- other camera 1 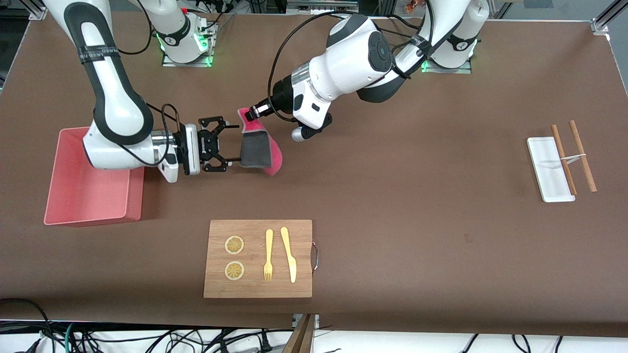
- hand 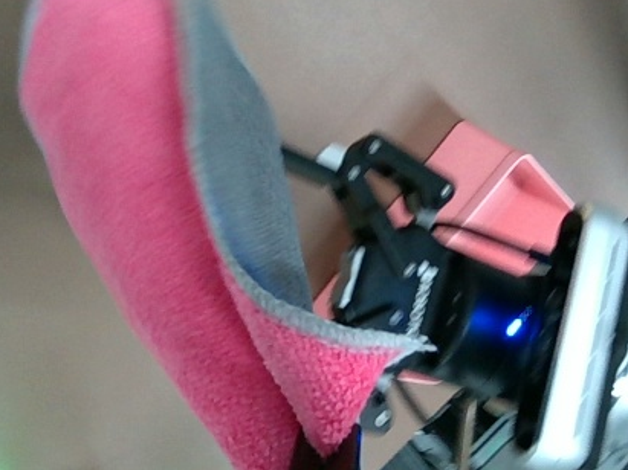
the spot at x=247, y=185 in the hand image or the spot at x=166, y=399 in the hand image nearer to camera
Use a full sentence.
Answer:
Weighing the spot at x=247, y=185 in the hand image against the spot at x=166, y=399 in the hand image for camera distance, the nearer is the spot at x=247, y=185 in the hand image.
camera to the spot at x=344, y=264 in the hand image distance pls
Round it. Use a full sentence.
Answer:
The range from the camera to the spot at x=344, y=264 in the hand image is 29 centimeters.
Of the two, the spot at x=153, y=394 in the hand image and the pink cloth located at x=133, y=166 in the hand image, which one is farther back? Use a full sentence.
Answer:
Of the pair the spot at x=153, y=394 in the hand image and the pink cloth located at x=133, y=166 in the hand image, the one farther out is the spot at x=153, y=394 in the hand image.
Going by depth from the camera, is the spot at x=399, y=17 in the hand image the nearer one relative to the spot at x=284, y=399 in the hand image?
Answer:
no
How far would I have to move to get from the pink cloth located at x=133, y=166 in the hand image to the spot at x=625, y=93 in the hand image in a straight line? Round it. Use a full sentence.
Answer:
The spot at x=625, y=93 in the hand image lies at a distance from the pink cloth located at x=133, y=166 in the hand image of about 89 centimeters.
